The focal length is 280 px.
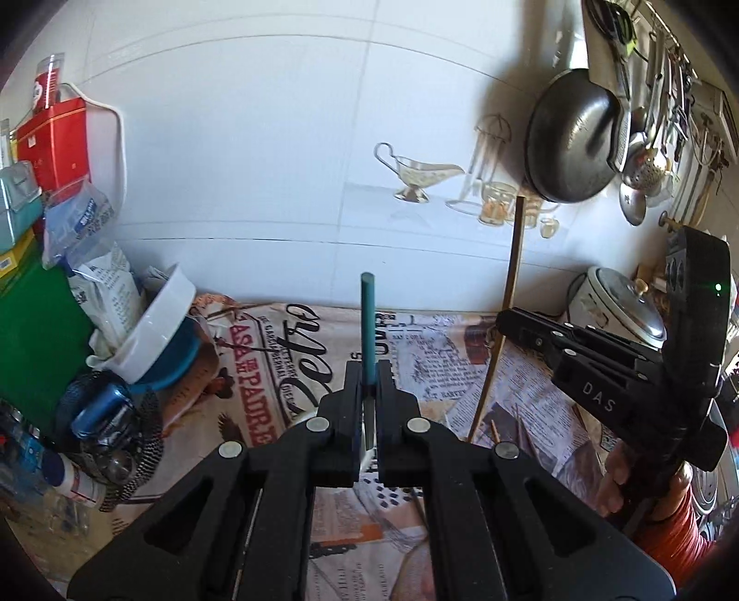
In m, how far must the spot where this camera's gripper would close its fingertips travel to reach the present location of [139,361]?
0.298

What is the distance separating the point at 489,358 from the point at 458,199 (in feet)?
1.032

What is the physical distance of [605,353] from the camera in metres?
0.136

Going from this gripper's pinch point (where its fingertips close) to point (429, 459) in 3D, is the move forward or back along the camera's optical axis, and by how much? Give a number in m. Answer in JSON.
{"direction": "back", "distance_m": 0.066}

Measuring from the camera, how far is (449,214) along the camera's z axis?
0.408m

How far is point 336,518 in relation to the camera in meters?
0.268

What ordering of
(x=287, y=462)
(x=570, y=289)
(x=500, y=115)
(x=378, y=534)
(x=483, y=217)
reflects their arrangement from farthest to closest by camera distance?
(x=570, y=289), (x=483, y=217), (x=500, y=115), (x=378, y=534), (x=287, y=462)

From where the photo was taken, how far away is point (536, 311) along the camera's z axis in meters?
0.582

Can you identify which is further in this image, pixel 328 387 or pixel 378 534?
pixel 328 387

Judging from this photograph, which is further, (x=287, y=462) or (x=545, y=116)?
(x=545, y=116)

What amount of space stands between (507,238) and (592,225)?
23.2cm

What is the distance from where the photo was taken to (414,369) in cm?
47.5

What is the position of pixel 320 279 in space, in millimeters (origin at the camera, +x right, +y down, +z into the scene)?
(-81, -29, 455)

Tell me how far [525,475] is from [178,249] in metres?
0.485

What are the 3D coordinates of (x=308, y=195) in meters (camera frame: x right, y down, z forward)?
(-0.084, -0.139, 0.363)

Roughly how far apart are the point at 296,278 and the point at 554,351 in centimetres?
39.1

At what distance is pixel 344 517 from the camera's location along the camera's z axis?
271 millimetres

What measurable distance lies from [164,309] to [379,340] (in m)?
0.359

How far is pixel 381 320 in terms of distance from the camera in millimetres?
480

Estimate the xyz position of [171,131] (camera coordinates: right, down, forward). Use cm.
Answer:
(-26.4, -22.0, 25.9)

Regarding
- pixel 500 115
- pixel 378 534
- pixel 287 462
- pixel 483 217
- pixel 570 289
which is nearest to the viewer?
pixel 287 462

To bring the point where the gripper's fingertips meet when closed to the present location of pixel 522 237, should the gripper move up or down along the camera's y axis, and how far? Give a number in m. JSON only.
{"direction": "up", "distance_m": 0.076}

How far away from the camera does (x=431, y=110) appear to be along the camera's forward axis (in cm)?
30.2

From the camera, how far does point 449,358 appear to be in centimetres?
50.5

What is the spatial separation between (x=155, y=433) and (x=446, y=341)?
1.706 ft

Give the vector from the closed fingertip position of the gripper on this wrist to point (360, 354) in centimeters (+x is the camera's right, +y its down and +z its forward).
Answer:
(-1.7, 6.1, 34.9)

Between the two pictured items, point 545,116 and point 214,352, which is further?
point 214,352
